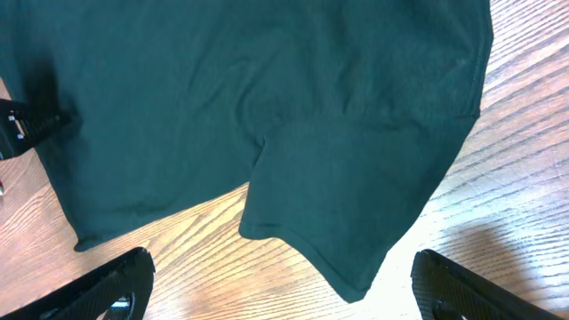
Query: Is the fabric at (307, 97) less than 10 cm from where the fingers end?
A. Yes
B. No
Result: B. No
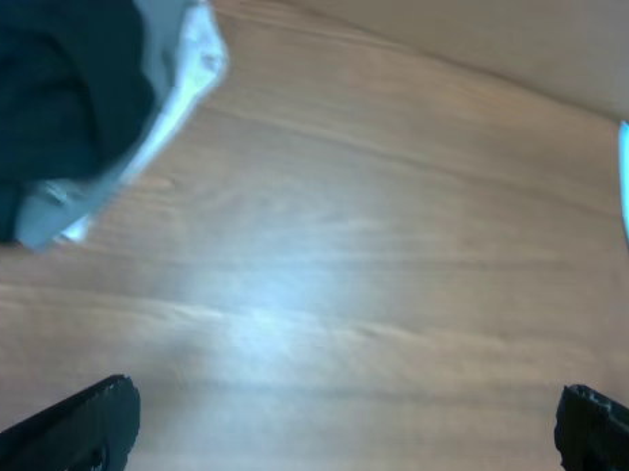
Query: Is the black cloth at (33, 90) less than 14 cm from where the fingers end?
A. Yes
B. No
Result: B. No
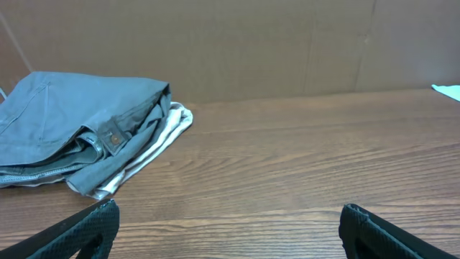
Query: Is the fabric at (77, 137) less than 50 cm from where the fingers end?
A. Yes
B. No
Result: A. Yes
